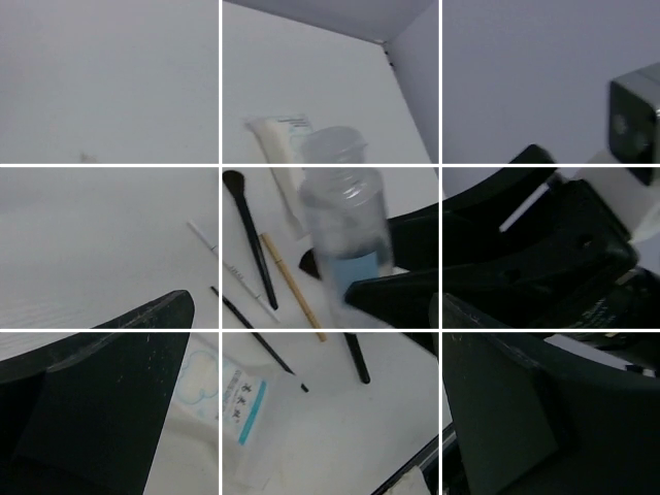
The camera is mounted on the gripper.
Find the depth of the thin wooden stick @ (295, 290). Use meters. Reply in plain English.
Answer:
About 0.492 m from the camera.
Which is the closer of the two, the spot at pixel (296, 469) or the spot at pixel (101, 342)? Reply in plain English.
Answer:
I'd say the spot at pixel (101, 342).
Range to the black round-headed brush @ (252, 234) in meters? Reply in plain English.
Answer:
It's about 0.476 m away.
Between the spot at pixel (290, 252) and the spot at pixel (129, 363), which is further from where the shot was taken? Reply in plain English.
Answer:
The spot at pixel (290, 252), I'd say.
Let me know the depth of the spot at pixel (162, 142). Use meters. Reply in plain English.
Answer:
Depth: 0.451 m.
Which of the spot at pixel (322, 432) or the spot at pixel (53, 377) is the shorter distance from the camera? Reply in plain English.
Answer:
The spot at pixel (53, 377), I think.
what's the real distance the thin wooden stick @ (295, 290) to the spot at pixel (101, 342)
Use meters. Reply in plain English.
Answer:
My estimate is 0.400 m.
